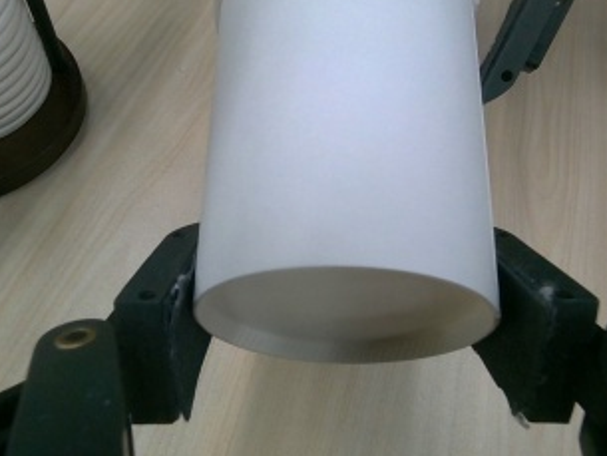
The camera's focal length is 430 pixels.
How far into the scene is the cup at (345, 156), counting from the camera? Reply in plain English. Maybe 2.5 in.
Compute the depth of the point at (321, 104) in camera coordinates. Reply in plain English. Depth: 2.6 in.
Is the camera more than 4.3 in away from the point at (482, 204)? No.
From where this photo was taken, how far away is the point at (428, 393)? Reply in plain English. About 7.0 in.
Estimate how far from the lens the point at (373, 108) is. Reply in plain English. I'd say 2.5 in.
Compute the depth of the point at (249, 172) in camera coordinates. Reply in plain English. Around 2.6 in.
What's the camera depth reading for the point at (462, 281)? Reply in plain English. Somewhere near 2.5 in.
